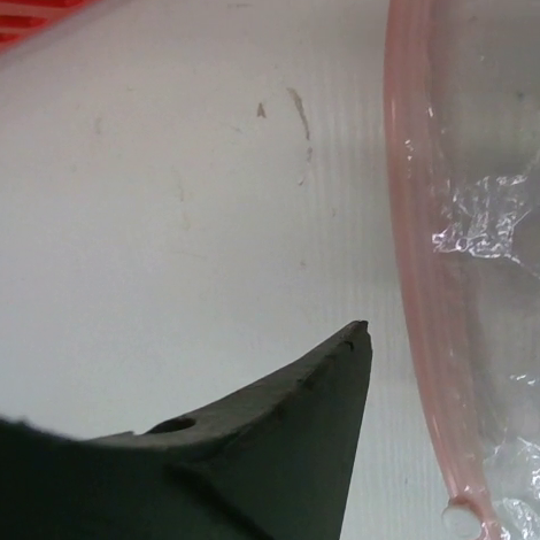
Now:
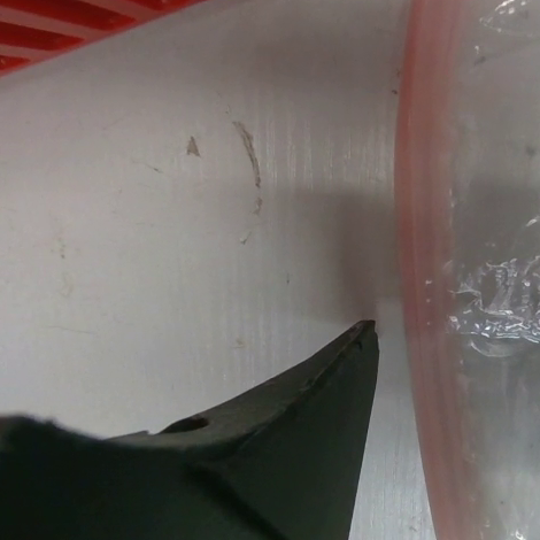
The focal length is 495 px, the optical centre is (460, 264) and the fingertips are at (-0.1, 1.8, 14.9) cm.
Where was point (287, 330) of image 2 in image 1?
[335, 254]
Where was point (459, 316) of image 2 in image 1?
[446, 234]
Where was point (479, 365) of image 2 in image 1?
[465, 278]
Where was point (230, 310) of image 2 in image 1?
[294, 238]
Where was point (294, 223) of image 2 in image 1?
[336, 167]
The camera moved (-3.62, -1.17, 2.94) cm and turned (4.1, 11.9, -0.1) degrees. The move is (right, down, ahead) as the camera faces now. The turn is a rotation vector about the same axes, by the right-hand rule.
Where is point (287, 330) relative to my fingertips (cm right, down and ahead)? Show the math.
In image 1: (335, 254)
Lens distortion: small
With the camera's turn undone = (335, 254) rotated by (-4.1, -11.9, 0.1) degrees = (218, 290)
Shift in x = 218 - 287 = -69 px
Pixels from centre = 218 - 460 = -242 px
Depth = (focal length · move right - pixels from centre · move ahead) / shift = (495 · (-3.62) - (-242) · 2.94) / (-69) = (-1791.9 - (-711.48)) / (-69) = -1080.42 / (-69) = 15.7 cm
Right of the camera = (x - centre x) · depth / focal length = (287 - 460) · 15.7 / 495 = -5.5 cm
Down from the camera = (y - centre y) · depth / focal length = (330 - 264) · 15.7 / 495 = 2.1 cm
Offset = (right, down, depth) - fingertips = (-5.5, 2.1, 15.7) - (-0.1, 1.8, 14.9) = (-5.4, 0.3, 0.8) cm
Between the fingers? no
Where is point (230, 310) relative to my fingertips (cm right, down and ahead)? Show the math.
In image 1: (294, 238)
Lens distortion: small
With the camera's turn undone = (294, 238) rotated by (-4.1, -11.9, 0.1) degrees = (169, 272)
Shift in x = 169 - 230 = -61 px
Pixels from centre = 169 - 460 = -291 px
Depth = (focal length · move right - pixels from centre · move ahead) / shift = (495 · (-3.62) - (-291) · 2.94) / (-61) = (-1791.9 - (-855.54)) / (-61) = -936.36 / (-61) = 15.4 cm
Right of the camera = (x - centre x) · depth / focal length = (230 - 460) · 15.4 / 495 = -7.2 cm
Down from the camera = (y - centre y) · depth / focal length = (310 - 264) · 15.4 / 495 = 1.4 cm
Offset = (right, down, depth) - fingertips = (-7.2, 1.4, 15.4) - (-0.1, 1.8, 14.9) = (-7.1, -0.4, 0.5) cm
Between the fingers? no
